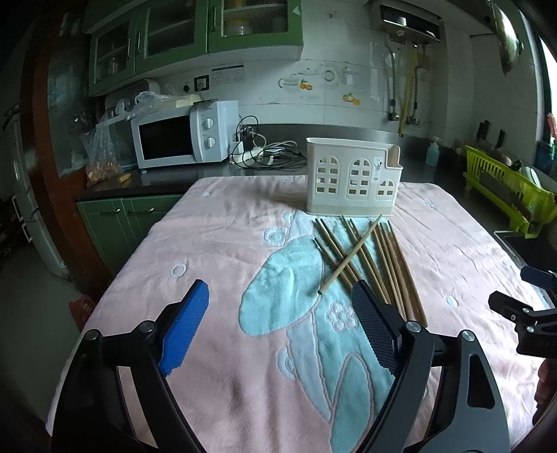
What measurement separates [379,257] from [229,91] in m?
1.064

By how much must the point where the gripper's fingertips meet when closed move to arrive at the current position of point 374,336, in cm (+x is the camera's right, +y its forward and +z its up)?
(4.1, -5.3, -1.3)

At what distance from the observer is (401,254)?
304mm

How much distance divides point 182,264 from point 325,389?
257 millimetres

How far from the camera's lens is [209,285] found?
26.7 cm

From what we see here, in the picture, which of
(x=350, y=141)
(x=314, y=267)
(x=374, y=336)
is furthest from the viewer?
(x=350, y=141)

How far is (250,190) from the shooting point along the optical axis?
20.80 inches

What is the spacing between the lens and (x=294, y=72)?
0.883m

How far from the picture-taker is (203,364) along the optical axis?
172 mm

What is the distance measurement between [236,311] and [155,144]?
837 mm

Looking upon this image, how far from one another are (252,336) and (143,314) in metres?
0.145

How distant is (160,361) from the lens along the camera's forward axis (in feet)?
0.176

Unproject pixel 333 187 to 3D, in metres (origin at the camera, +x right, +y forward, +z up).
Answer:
(0.099, 0.392, 0.070)

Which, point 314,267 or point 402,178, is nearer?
point 314,267

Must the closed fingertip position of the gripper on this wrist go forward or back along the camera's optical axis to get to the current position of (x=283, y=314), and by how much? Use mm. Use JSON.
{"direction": "forward", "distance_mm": 102}

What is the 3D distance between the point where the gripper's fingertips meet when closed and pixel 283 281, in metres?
0.149

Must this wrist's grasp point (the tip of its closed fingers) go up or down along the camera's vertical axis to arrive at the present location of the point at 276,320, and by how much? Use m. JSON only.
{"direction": "down", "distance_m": 0.073}

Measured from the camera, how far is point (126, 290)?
24.5cm

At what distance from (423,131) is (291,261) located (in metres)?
1.206

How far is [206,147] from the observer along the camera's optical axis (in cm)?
75.4

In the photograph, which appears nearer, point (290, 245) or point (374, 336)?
point (374, 336)

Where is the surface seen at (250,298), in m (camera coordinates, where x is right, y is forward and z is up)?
(-0.037, 0.251, -0.090)

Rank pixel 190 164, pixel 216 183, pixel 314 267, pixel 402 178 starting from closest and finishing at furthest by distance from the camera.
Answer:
1. pixel 314 267
2. pixel 216 183
3. pixel 402 178
4. pixel 190 164

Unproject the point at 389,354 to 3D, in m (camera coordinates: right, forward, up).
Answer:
(0.040, 0.061, -0.048)

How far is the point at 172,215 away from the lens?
429mm

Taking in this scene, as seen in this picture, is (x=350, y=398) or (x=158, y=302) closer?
(x=350, y=398)

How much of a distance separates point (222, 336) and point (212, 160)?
0.723 meters
